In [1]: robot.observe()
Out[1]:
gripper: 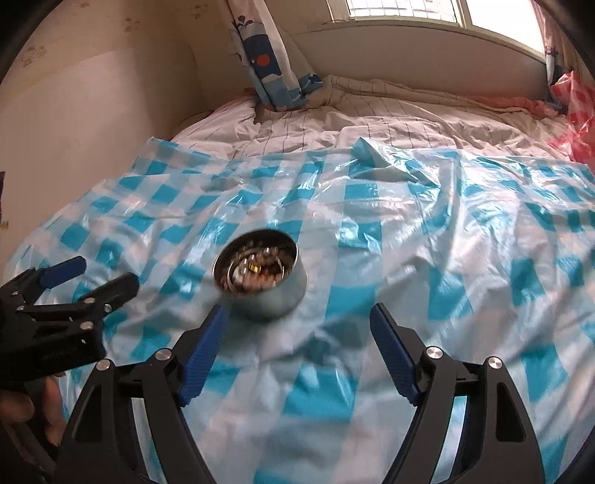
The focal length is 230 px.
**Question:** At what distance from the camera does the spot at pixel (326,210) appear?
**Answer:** 34.4 cm

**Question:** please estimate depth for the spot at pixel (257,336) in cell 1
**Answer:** 22.2 cm

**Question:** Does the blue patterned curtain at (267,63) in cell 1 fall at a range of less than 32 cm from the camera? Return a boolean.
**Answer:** false

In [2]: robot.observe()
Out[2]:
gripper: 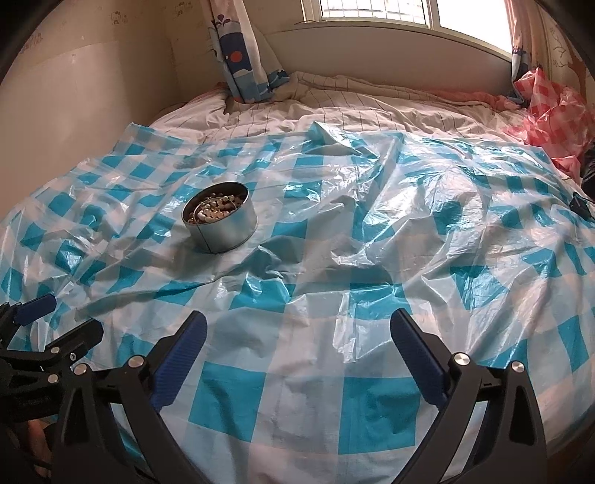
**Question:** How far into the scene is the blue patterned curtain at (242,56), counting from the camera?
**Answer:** 68.7 cm

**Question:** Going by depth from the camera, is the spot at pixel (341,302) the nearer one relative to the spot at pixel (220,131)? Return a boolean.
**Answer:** true

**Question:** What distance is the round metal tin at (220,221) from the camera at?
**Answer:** 25.8 cm

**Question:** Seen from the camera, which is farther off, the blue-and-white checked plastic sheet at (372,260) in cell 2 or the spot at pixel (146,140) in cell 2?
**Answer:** the spot at pixel (146,140) in cell 2

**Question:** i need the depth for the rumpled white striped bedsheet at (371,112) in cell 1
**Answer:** 68.1 cm

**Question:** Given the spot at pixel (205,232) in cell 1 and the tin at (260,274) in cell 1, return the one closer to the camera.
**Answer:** the tin at (260,274) in cell 1

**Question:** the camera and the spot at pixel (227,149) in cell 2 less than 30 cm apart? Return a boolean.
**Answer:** false

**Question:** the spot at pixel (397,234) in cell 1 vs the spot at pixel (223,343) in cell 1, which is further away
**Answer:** the spot at pixel (397,234) in cell 1

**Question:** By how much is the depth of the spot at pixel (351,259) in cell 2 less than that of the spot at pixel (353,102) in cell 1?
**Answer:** 53.2 cm

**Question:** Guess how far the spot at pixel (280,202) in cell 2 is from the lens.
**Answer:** 33.8 cm

